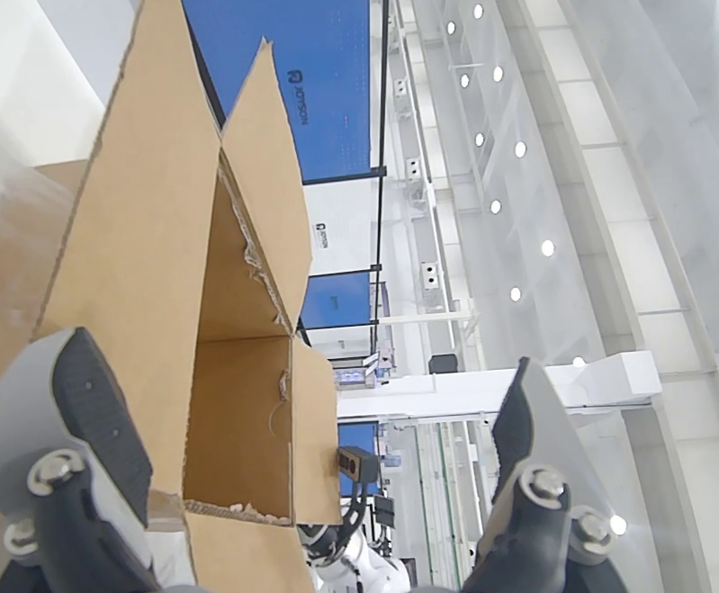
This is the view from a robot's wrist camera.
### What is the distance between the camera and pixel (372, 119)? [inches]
~118.6 in

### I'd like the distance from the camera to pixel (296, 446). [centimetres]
~49.4 cm

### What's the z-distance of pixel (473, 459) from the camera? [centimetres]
~804.2 cm

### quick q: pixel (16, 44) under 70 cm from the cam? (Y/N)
Y

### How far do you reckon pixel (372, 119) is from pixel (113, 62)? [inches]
~67.9 in

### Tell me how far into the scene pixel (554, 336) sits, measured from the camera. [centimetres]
~727.2 cm

